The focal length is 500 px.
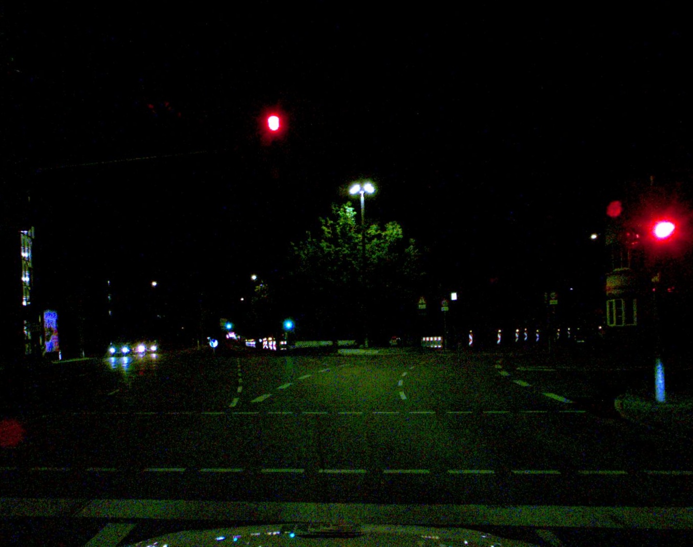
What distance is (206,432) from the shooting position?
25.2 feet

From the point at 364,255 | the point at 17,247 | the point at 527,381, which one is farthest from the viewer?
the point at 17,247

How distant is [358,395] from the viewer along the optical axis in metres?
12.2

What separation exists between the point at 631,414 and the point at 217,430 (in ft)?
23.6

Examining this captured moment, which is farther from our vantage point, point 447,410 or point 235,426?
point 447,410

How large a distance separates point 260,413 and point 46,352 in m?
37.2

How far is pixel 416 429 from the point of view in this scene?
7.85m

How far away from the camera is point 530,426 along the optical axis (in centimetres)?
794

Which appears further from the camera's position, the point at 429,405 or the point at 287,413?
the point at 429,405

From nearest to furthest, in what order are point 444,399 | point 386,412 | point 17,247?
point 386,412
point 444,399
point 17,247

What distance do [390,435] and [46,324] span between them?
133ft

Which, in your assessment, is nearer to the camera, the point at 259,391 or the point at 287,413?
the point at 287,413

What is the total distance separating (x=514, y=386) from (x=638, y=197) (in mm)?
5436

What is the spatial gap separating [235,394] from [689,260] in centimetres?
1027

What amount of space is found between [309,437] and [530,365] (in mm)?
15077

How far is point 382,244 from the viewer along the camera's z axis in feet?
143

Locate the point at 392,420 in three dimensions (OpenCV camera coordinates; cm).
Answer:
(79, 254, 860)

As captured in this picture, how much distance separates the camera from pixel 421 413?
9.38 m

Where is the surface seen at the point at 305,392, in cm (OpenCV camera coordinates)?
(-111, 312, 1307)

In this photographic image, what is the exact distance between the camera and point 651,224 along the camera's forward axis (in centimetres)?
2905

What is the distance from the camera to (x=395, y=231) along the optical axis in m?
43.2

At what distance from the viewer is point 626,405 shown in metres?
9.70

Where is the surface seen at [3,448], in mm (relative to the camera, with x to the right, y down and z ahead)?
(-4892, 2448, 6613)
